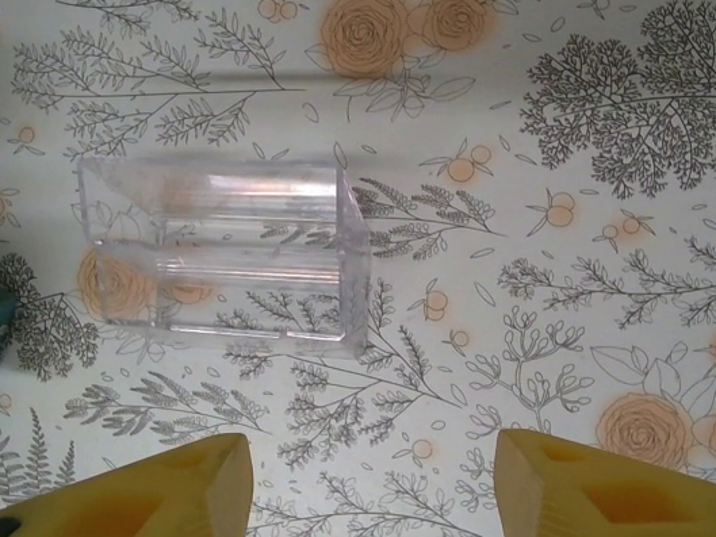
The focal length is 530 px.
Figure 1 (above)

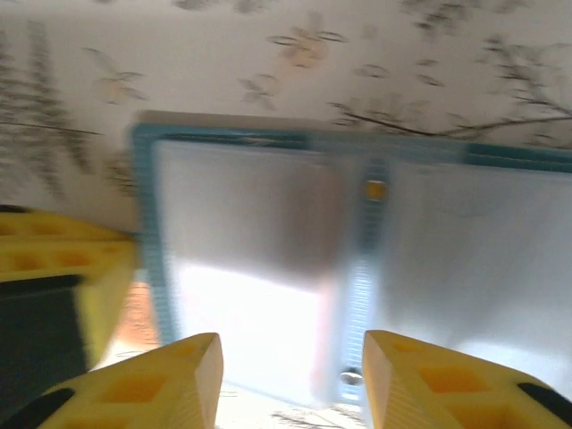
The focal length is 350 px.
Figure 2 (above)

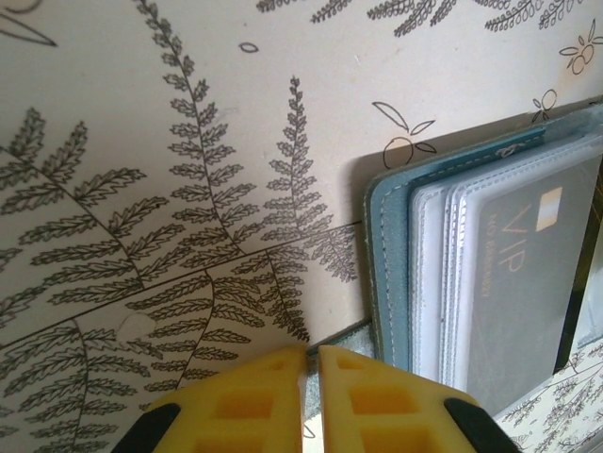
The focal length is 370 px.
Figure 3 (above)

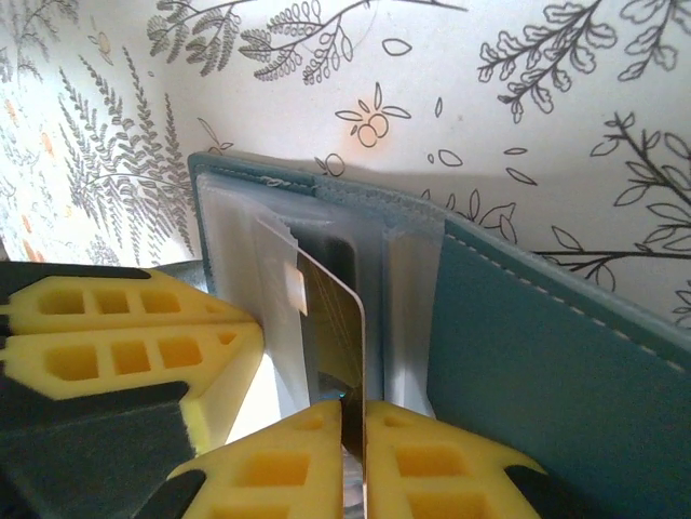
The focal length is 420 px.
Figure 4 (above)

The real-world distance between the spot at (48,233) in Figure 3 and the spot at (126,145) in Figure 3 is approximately 2.0 centimeters.
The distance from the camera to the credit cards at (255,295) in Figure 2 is 12.1 centimeters.
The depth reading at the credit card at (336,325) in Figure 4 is 9.2 centimeters.
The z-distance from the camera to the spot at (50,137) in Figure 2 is 12.4 centimeters.
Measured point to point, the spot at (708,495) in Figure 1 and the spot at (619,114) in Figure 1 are 19.7 centimeters apart.
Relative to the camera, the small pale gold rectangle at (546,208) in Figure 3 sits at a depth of 9.6 centimeters.
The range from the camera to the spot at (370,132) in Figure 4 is 9.2 centimeters.
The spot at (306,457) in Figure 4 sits 6.9 centimeters from the camera.
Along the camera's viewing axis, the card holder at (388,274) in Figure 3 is 8.9 centimeters out.
